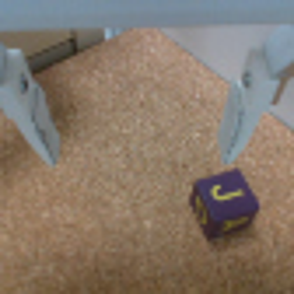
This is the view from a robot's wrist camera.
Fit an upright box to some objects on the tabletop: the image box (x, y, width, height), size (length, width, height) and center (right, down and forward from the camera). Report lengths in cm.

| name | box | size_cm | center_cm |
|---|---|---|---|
| purple letter cube | [189, 168, 70, 70] | [3.6, 3.6, 3.5] | [5.5, 4.4, 27.1] |

